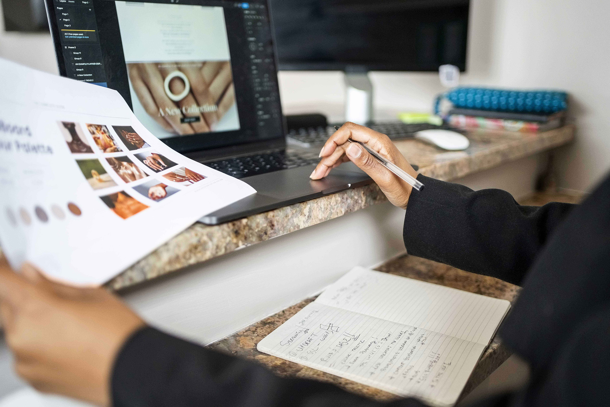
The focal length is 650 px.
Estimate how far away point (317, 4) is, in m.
1.184
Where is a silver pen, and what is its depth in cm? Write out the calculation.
Location: (391, 166)
Opposite edges: (335, 126), (421, 188)
Size in pixels = sqrt((421 - 335)^2 + (188 - 126)^2) = 106 px
Actual size: about 12.7 cm
Depth = focal length * actual size / size in pixels = 650 * 12.7 / 106 = 77.9 cm
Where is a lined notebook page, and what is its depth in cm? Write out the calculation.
Location: (418, 304)
Opposite edges: (328, 287), (501, 320)
Size in pixels = sqrt((501 - 328)^2 + (320 - 287)^2) = 176 px
Actual size: about 21.6 cm
Depth = focal length * actual size / size in pixels = 650 * 21.6 / 176 = 79.8 cm
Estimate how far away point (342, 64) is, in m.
1.226
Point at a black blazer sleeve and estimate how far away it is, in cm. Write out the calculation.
Location: (477, 228)
Opposite edges: (404, 218), (547, 238)
Size in pixels = sqrt((547 - 404)^2 + (238 - 218)^2) = 144 px
Actual size: about 17.5 cm
Depth = focal length * actual size / size in pixels = 650 * 17.5 / 144 = 79.0 cm
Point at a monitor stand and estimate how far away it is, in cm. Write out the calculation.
Location: (358, 98)
Opposite edges: (357, 72), (360, 124)
Size in pixels = sqrt((360 - 357)^2 + (124 - 72)^2) = 52 px
Actual size: about 10.1 cm
Depth = focal length * actual size / size in pixels = 650 * 10.1 / 52 = 126.2 cm
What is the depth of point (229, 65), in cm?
89.8
